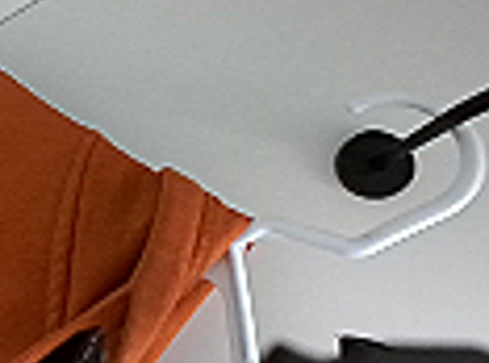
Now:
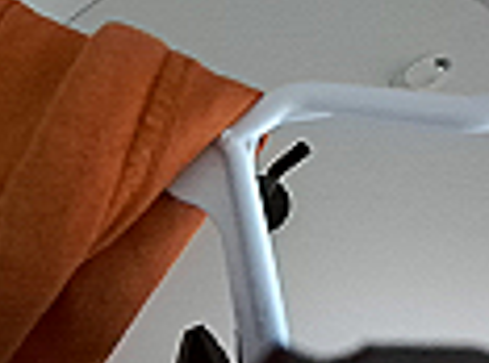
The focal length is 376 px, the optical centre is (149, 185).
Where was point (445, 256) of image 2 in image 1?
out of view
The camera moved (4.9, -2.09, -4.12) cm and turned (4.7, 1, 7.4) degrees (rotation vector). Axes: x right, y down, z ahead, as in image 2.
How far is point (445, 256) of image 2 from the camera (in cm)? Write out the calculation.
In image 1: out of view, so can't triangulate
Depth ≈ 26.3 cm
